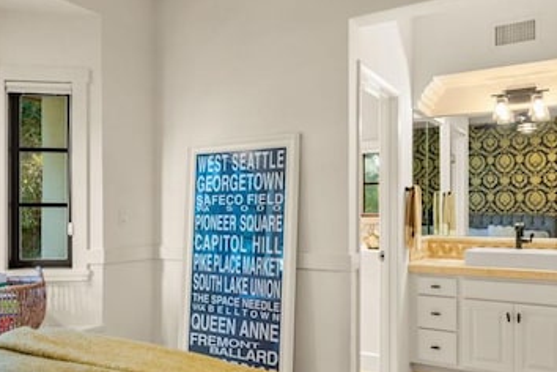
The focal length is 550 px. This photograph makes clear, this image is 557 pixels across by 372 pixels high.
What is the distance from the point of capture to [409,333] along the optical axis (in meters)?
4.17

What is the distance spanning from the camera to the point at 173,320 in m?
3.58

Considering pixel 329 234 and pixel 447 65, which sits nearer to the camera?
pixel 329 234

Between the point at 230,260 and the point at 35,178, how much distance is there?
1334 millimetres

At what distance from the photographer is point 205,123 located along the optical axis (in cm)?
353

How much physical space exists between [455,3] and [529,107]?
5.43ft

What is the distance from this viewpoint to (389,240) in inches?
157

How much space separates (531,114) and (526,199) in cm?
62

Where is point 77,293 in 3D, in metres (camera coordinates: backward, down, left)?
(-3.26, 0.67, 1.24)

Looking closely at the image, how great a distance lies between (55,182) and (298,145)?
1538 millimetres

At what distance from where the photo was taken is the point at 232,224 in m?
3.30

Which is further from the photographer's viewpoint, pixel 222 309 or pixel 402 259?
pixel 402 259

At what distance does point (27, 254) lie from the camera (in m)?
3.25

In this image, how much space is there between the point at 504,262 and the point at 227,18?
98.3 inches

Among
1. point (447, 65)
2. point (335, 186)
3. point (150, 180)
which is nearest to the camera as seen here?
point (335, 186)

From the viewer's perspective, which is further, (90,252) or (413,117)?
(413,117)

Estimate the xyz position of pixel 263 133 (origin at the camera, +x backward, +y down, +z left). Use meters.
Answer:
(-3.31, -0.31, 0.10)

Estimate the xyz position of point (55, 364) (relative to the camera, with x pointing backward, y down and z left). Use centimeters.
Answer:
(-169, 58, 72)

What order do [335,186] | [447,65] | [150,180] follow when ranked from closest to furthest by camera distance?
[335,186] → [150,180] → [447,65]

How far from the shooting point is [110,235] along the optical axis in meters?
3.33

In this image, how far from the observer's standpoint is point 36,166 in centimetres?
331

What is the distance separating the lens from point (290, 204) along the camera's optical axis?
3.13 m

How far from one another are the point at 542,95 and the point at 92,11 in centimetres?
318
